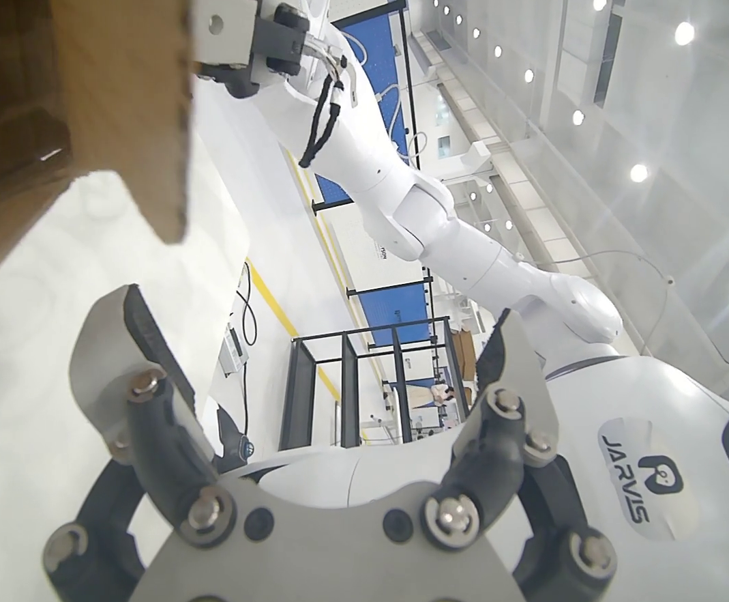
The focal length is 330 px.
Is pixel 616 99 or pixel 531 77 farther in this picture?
pixel 531 77

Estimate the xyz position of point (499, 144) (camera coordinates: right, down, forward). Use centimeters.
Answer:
(237.7, -275.5, 585.4)

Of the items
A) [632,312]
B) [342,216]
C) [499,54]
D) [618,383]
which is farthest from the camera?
[499,54]

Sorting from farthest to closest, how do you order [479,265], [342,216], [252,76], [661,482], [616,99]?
[616,99] > [342,216] > [479,265] > [661,482] > [252,76]

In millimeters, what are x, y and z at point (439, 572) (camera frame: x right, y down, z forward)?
(12, 43, 52)

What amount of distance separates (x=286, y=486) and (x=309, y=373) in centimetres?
195.0

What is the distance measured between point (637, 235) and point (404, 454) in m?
5.04

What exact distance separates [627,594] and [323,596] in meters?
0.36

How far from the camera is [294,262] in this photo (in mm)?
2645

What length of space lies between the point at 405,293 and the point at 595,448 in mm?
3570

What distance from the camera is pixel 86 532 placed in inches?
2.29

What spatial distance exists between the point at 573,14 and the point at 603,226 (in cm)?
269.0

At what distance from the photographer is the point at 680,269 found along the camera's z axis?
3.72 metres

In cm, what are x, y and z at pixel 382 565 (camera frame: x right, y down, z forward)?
(0.3, 4.3, 5.3)

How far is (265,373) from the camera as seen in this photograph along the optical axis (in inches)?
73.83

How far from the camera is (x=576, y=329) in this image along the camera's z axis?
462mm

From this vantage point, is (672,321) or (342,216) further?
(672,321)

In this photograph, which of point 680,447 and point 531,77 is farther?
point 531,77

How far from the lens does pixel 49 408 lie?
8.69 inches

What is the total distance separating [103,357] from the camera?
7.8 cm

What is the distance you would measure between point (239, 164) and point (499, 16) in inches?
225.73

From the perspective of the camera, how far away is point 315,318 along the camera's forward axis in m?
2.94

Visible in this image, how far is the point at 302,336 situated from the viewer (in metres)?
2.54
